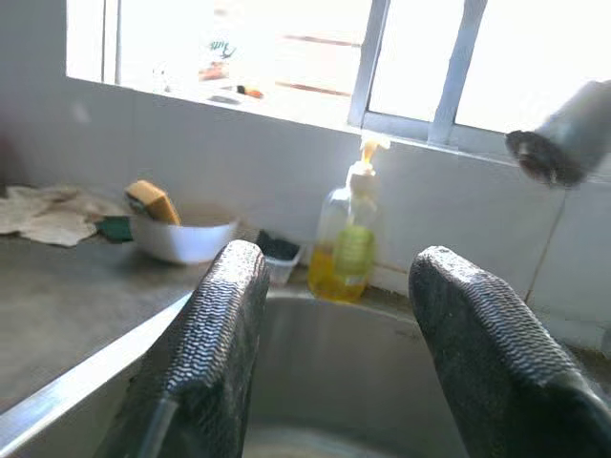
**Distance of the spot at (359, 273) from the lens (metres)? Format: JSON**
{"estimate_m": 0.441}

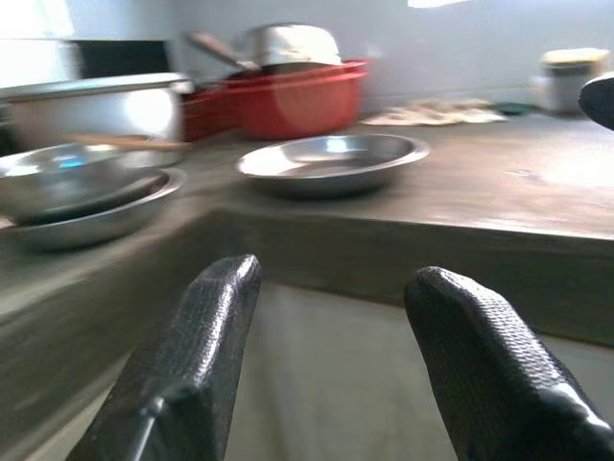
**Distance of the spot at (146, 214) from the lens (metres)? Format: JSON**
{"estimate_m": 0.315}

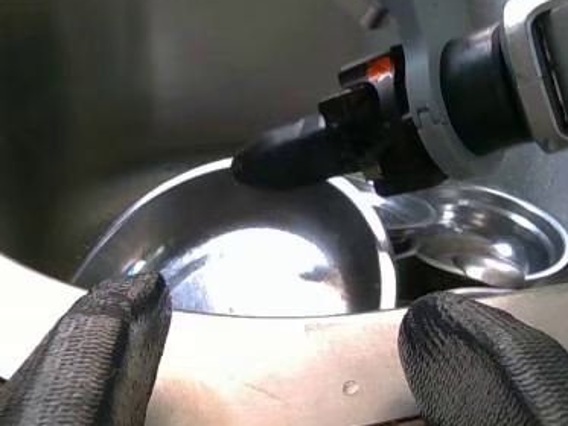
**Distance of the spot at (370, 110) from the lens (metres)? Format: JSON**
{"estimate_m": 0.246}

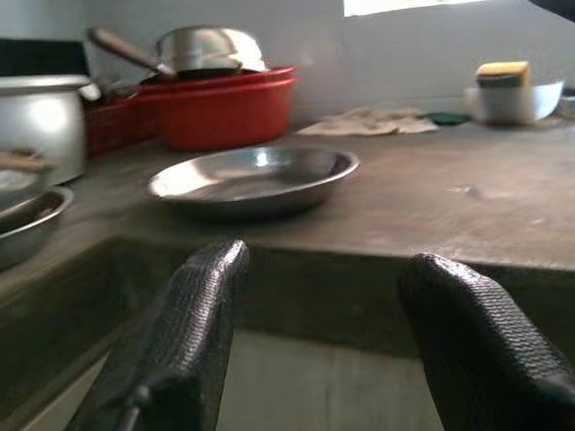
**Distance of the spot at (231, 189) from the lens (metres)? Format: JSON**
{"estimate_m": 0.390}

